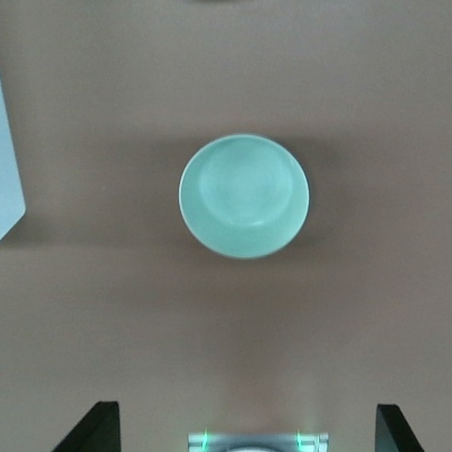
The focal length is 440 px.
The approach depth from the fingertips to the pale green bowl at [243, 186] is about 0.28 meters.
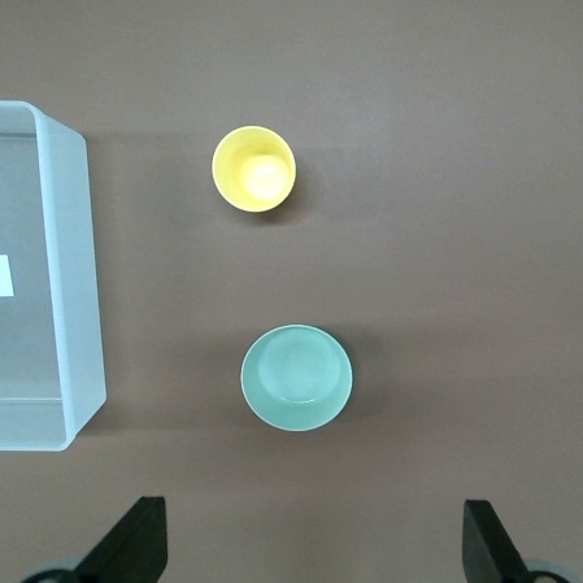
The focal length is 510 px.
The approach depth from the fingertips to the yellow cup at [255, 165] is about 0.39 meters.
